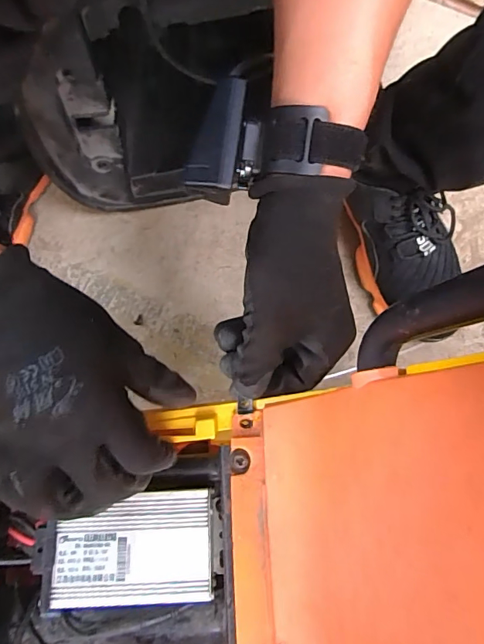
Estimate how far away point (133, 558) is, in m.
0.282
